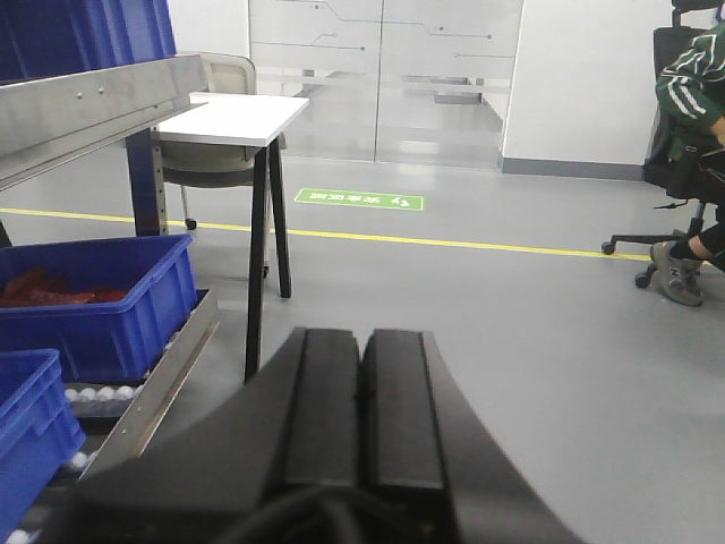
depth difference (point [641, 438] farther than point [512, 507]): 4.9ft
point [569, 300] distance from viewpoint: 7.2ft
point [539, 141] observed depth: 12.3ft
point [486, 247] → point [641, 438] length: 4.2ft
